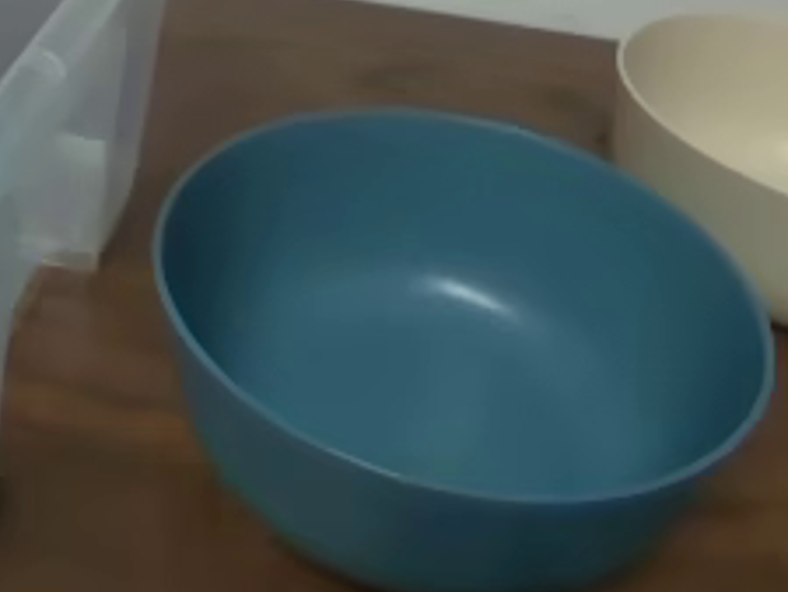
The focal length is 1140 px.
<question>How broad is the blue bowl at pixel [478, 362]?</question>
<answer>approximately 0.161m</answer>
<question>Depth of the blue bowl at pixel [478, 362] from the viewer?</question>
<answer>approximately 0.369m</answer>
